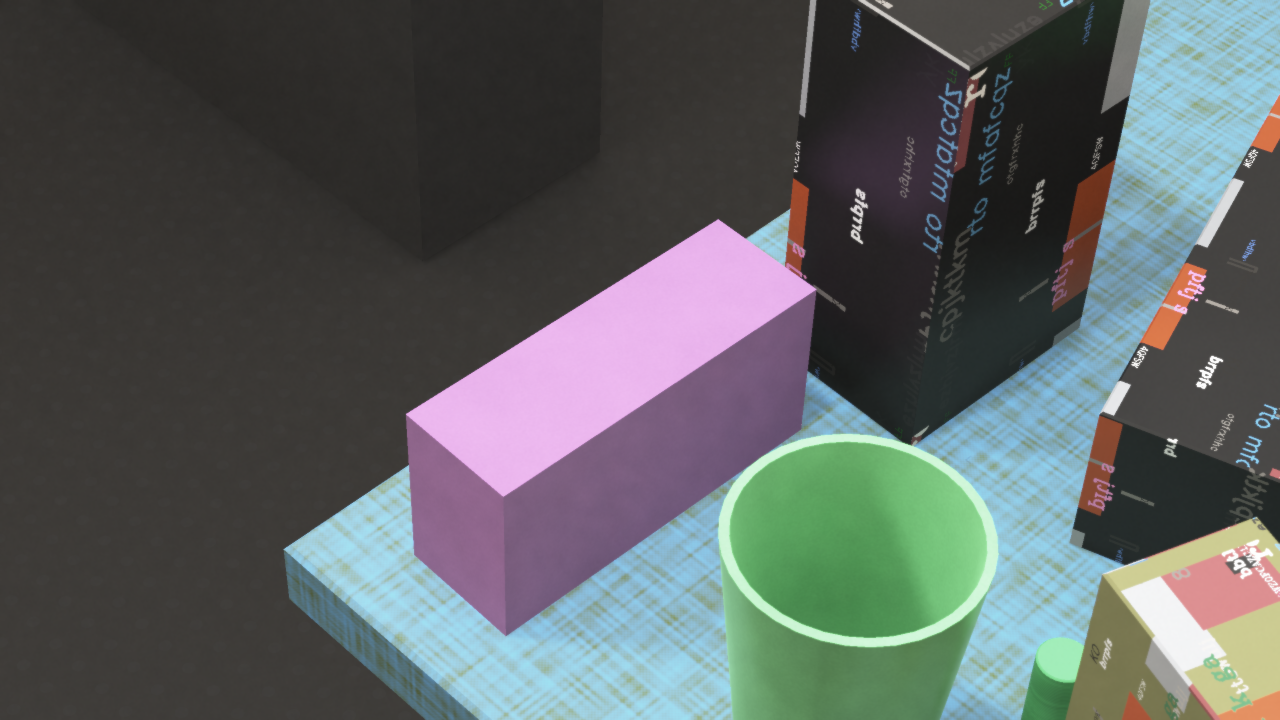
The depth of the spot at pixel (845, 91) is 0.780 metres.
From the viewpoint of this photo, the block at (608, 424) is 0.760 metres away.
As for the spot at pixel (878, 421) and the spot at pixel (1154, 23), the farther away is the spot at pixel (1154, 23).
